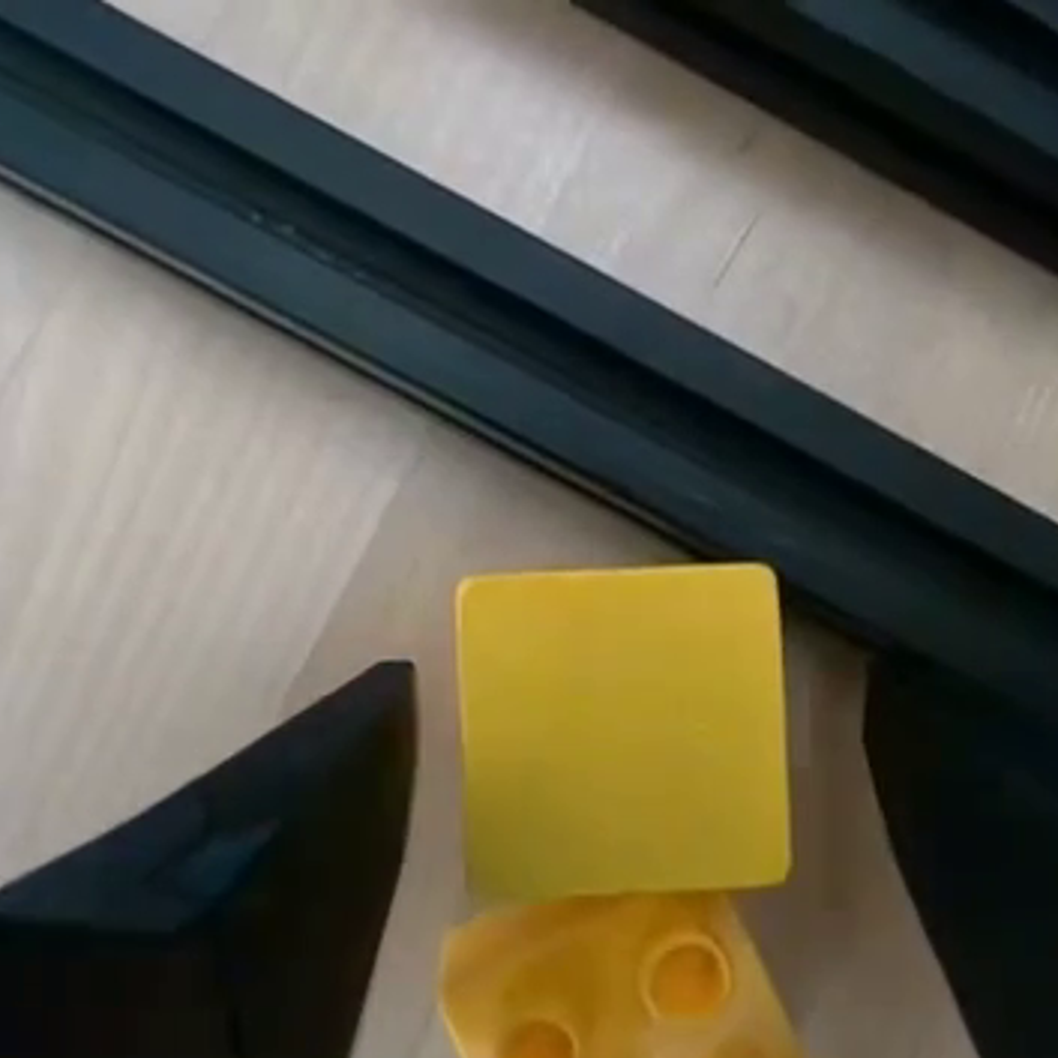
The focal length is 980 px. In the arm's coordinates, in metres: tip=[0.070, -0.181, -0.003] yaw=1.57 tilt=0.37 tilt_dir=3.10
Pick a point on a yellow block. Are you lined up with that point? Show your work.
Yellow block: at (618, 729)
Going straight down, the gripper lands at: (667, 707)
Error right in the picture ≈ -0.006 m
Error up in the picture ≈ 0.001 m
Picture right, in the arm's axes = (cos(yaw), sin(yaw)) = (cos(1.57), sin(1.57)) = (0.001, 1.000)
Picture up, in the arm's axes = (-sin(yaw), cos(yaw)) = (-1.000, 0.001)
Move = error right × picture right + error up × picture up = -0.006 × (0.001, 1.000) + 0.001 × (-1.000, 0.001) = (-0.001, -0.006) m
Target = tip + move = (0.070, -0.181) + (-0.001, -0.006) = (0.069, -0.187) m
Length of the move = √((-0.001)² + (-0.006)²) = 0.006 m
Lined up (within 0.02 m)? 0.006 < 0.02, so yes
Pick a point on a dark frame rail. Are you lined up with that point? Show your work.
Dark frame rail: at (600, 391)
Going straight down, the gripper lands at: (667, 707)
Error right in the picture ≈ -0.008 m
Error up in the picture ≈ 0.035 m
Picture right, in the arm's axes = (cos(yaw), sin(yaw)) = (cos(1.57), sin(1.57)) = (0.001, 1.000)
Picture up, in the arm's axes = (-sin(yaw), cos(yaw)) = (-1.000, 0.001)
Move = error right × picture right + error up × picture up = -0.008 × (0.001, 1.000) + 0.035 × (-1.000, 0.001) = (-0.035, -0.008) m
Target = tip + move = (0.070, -0.181) + (-0.035, -0.008) = (0.035, -0.189) m
Length of the move = √((-0.035)² + (-0.008)²) = 0.036 m
Lined up (within 0.02 m)? 0.036 ≥ 0.02, so no
